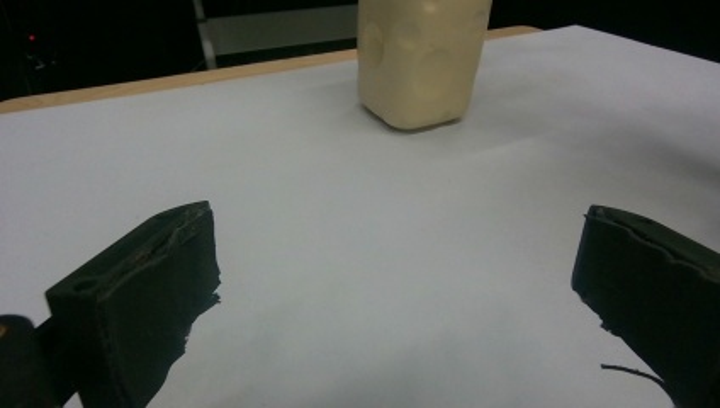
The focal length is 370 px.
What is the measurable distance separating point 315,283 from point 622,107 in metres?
0.357

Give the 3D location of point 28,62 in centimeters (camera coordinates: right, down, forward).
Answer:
(-114.5, -49.1, 126.4)

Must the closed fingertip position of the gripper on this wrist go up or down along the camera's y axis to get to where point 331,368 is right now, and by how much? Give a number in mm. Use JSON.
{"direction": "down", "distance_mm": 61}

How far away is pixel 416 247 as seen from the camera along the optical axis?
0.687 feet

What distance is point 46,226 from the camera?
8.43 inches

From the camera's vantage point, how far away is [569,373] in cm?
15.4

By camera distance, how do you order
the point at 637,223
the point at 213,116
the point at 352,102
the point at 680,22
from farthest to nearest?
the point at 680,22, the point at 352,102, the point at 213,116, the point at 637,223

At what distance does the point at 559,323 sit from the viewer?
0.566 feet

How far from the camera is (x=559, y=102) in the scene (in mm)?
367

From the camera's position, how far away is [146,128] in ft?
1.013

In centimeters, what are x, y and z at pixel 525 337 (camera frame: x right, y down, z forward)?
(7.5, 6.0, 16.6)

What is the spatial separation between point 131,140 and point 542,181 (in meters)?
0.317

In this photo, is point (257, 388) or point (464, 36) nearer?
point (257, 388)

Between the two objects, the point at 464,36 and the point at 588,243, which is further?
the point at 464,36

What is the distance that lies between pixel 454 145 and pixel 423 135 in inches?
1.09

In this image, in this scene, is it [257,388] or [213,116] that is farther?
[213,116]

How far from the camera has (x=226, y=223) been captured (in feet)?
0.724

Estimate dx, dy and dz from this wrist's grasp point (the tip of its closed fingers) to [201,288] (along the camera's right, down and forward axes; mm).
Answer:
(-44, 11, -34)

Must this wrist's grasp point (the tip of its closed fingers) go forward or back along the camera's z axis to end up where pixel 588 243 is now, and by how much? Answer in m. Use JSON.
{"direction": "back", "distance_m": 0.029}

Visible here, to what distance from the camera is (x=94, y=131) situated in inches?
11.87

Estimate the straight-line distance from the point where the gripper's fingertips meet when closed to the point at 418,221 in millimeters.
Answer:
115

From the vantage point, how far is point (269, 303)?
178 mm

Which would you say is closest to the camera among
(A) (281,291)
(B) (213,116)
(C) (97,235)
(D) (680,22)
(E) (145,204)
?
(A) (281,291)

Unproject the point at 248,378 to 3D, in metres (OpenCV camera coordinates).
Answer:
(-0.045, 0.071, 0.150)

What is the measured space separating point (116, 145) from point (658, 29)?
82.5 centimetres

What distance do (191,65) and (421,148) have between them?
62.41 inches

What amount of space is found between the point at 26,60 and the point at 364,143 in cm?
157.5
